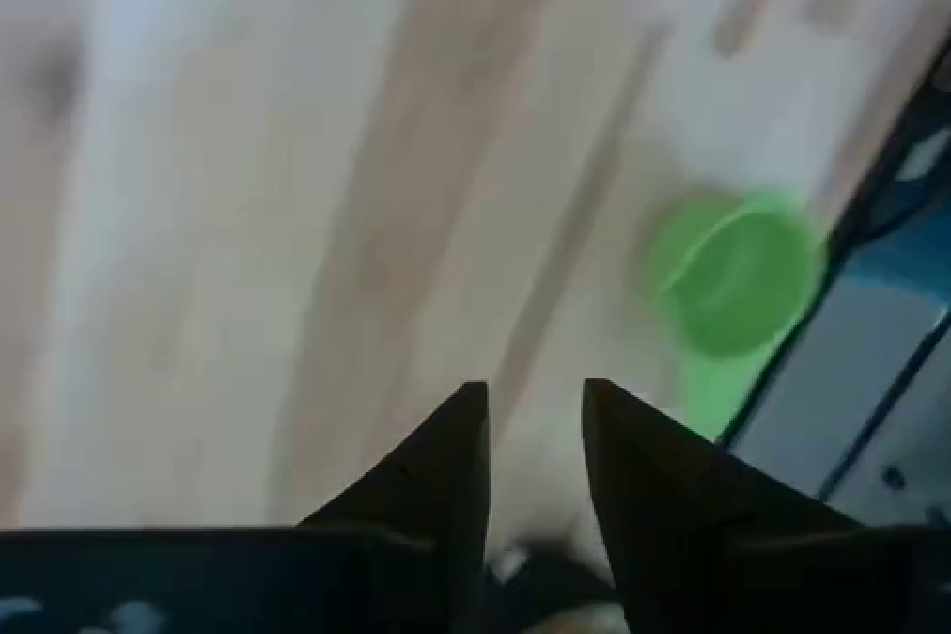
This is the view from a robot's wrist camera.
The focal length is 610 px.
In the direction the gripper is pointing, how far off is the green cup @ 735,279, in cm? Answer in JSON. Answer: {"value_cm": 17.8}
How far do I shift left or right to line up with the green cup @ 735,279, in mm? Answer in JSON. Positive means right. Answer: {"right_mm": 111}
